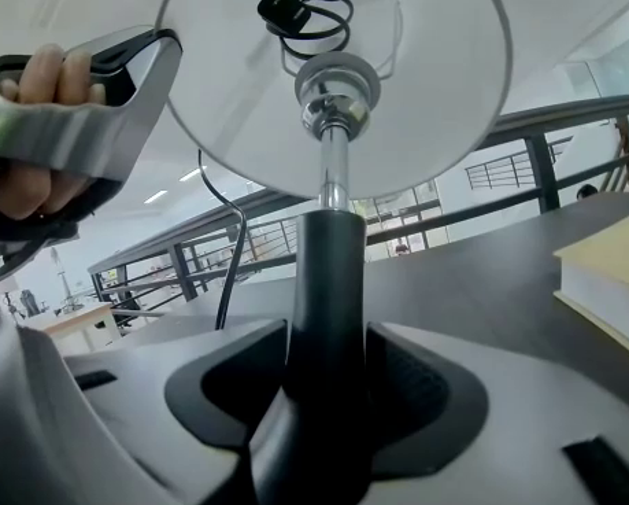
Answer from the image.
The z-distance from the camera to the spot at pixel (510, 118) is 35.9 centimeters.
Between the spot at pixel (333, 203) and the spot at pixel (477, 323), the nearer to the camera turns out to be the spot at pixel (333, 203).
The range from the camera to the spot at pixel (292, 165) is 16.0 centimeters.
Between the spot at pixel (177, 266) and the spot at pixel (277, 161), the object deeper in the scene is the spot at pixel (177, 266).
